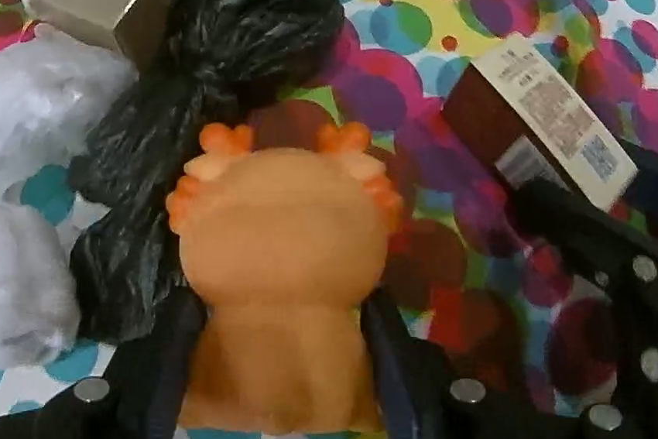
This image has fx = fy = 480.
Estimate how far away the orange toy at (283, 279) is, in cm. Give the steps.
True size ~ 4.5 cm
Endpoints: (187, 279), (379, 279)
Apparent size = 379 - 187 = 192 px
Distance = focal length * true size / apparent size = 480 * 4.5 / 192 = 11.2 cm
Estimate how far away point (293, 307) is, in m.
0.099
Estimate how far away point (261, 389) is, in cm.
9.2
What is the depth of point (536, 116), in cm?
12.4
